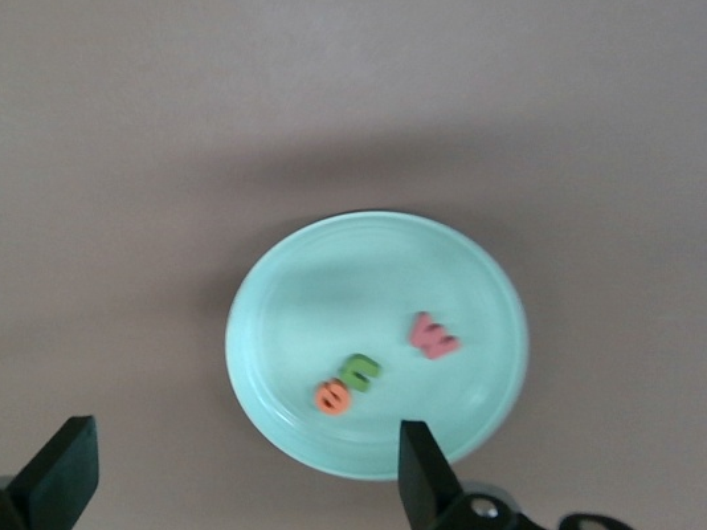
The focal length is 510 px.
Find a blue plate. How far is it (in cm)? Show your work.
Location: (340, 290)
Endpoints: (233, 385), (519, 302)
Size in pixels = √((519 - 233)² + (385 - 302)²) = 298 px
True size ≈ 20.0 cm
Depth = focal length × true size / size in pixels = 510 × 20.0 / 298 = 34.2 cm
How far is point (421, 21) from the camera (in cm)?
31.3
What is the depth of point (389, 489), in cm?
40.3
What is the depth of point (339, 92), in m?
0.328
